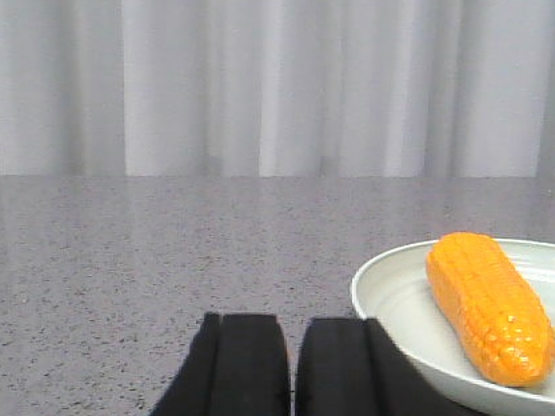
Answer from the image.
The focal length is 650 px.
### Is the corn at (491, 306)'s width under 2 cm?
no

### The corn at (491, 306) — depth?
It's roughly 32.1 cm from the lens.

